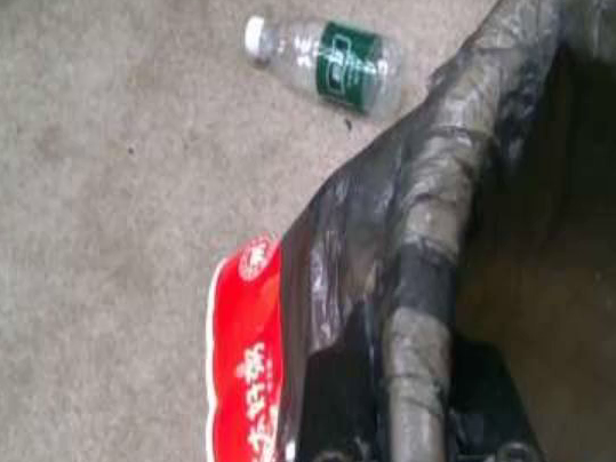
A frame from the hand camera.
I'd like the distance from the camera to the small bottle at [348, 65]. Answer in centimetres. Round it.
58 cm
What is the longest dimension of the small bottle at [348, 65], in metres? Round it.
0.17 m
